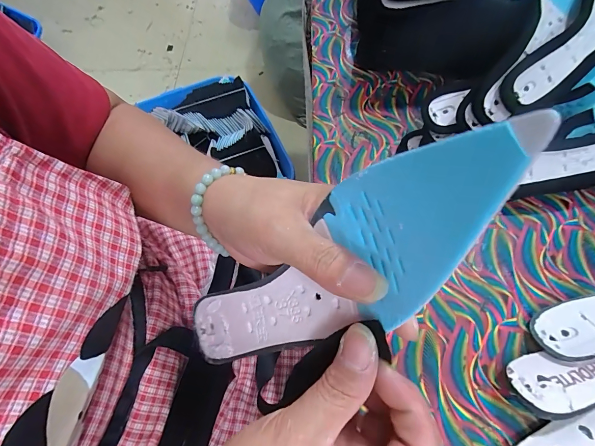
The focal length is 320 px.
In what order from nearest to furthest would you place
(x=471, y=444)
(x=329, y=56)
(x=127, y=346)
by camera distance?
(x=471, y=444), (x=127, y=346), (x=329, y=56)

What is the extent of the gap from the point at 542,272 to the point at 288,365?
0.887ft

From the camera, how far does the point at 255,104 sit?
115.8 centimetres

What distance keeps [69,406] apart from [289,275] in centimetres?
14.8

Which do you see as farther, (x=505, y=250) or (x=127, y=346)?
(x=505, y=250)

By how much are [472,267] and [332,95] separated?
0.871ft

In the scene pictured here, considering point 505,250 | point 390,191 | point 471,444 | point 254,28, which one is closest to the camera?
point 390,191

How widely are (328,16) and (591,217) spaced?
430mm

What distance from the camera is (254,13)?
1702 millimetres

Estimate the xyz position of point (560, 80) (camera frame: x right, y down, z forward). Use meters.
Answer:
(0.246, -0.134, 0.300)

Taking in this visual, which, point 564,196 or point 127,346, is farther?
point 564,196

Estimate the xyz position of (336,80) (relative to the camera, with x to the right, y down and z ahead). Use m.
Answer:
(0.053, -0.190, 0.427)

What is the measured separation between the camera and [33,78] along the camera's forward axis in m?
0.22

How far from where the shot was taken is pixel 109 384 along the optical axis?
251mm

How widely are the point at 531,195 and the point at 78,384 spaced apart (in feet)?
1.37

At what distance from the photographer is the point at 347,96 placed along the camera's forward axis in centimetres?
41.3

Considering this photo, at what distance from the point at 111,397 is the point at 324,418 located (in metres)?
0.20

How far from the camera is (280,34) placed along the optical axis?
115.0 centimetres

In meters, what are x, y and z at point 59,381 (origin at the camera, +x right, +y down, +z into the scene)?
(-0.133, 0.089, 0.179)

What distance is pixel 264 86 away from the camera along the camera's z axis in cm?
141.6

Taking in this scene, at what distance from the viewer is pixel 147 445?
0.943ft

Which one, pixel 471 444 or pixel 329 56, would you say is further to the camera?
pixel 329 56

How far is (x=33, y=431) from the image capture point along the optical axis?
0.17m
